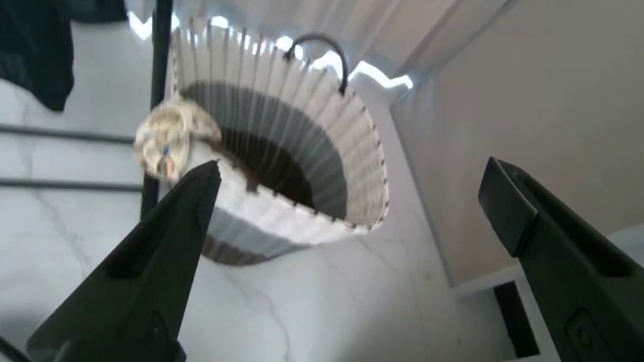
* **the point at (391, 284) depth (centimeters):** 111.3
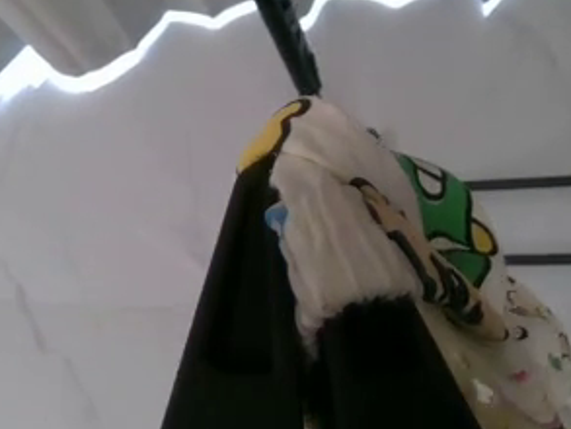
* **the point at (121, 225) depth (centimeters):** 131.6
